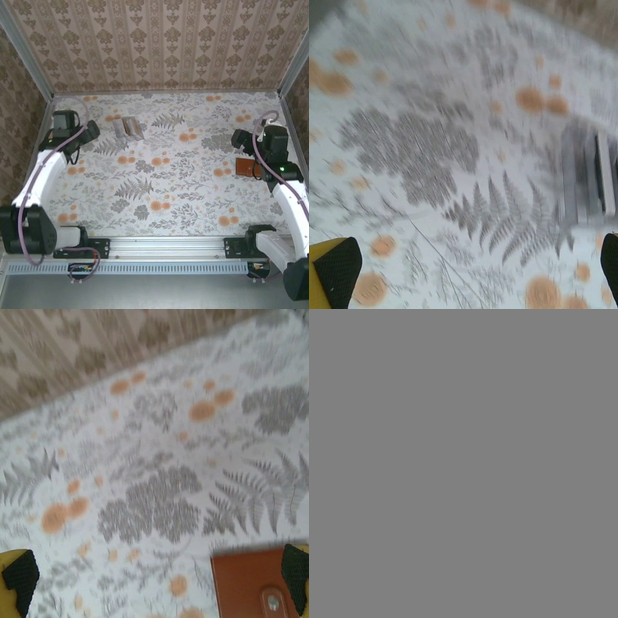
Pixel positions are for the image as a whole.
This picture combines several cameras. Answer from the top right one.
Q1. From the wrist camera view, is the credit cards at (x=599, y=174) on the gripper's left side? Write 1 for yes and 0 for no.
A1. 0

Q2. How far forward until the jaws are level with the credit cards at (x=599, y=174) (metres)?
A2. 0.158 metres.

